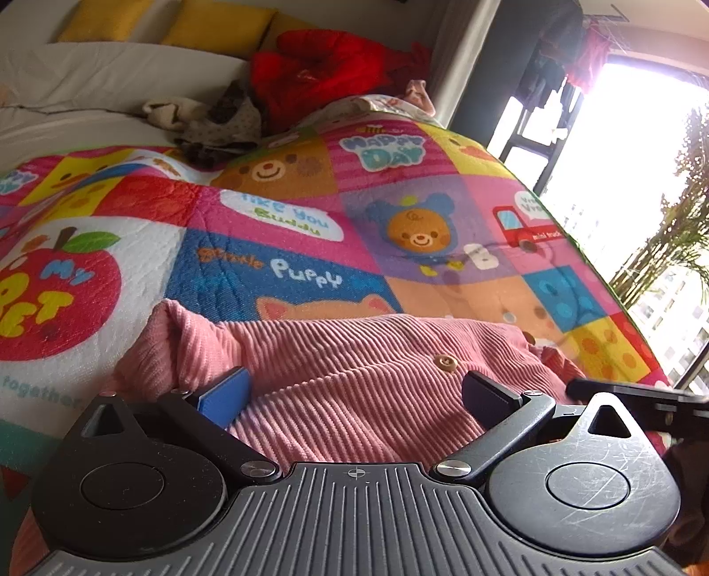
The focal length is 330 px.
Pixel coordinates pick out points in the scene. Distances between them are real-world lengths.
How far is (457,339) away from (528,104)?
2.826 m

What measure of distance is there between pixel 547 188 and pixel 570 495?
9.962 ft

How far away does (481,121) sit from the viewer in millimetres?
1019

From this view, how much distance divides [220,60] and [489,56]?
91.2 cm

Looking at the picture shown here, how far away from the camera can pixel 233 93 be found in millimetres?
791

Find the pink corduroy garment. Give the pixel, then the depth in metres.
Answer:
(355, 377), 0.140 metres

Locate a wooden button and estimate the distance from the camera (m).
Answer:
(446, 362), 0.160 m

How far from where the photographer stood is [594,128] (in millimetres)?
1846

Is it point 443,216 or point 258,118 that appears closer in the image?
point 443,216

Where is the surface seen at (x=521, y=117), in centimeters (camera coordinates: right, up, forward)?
(165.5, 175.9, 266.6)

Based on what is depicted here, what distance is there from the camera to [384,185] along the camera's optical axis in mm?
470

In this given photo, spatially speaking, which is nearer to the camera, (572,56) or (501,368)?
(501,368)

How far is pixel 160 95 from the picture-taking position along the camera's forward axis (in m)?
0.805

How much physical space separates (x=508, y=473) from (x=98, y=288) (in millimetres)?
220

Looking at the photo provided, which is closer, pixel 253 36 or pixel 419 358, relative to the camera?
pixel 419 358

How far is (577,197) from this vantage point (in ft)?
7.004

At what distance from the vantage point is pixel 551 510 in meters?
0.045

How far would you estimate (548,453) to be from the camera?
0.061 metres

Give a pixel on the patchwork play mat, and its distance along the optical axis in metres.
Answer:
(288, 213), 0.354 metres

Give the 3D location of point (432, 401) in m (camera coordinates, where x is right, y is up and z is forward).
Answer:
(0.034, -0.047, 0.139)
